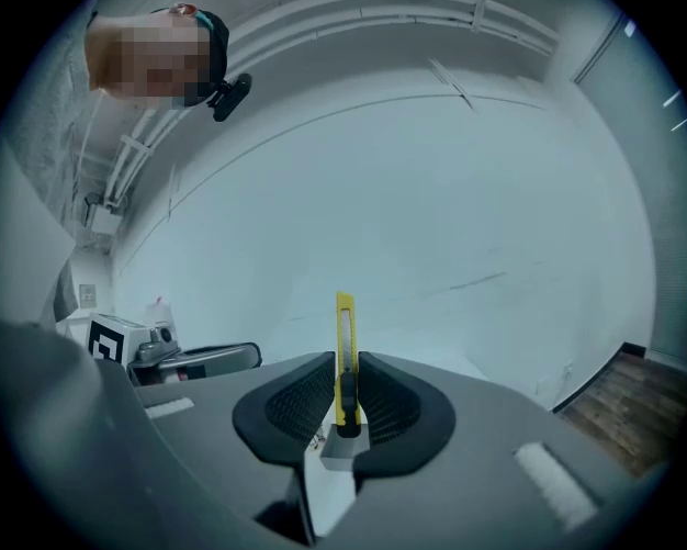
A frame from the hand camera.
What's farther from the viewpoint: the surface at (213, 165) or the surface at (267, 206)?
the surface at (213, 165)

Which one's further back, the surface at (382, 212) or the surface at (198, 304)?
the surface at (198, 304)

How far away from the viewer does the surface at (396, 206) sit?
0.662m

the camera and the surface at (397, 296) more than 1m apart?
no

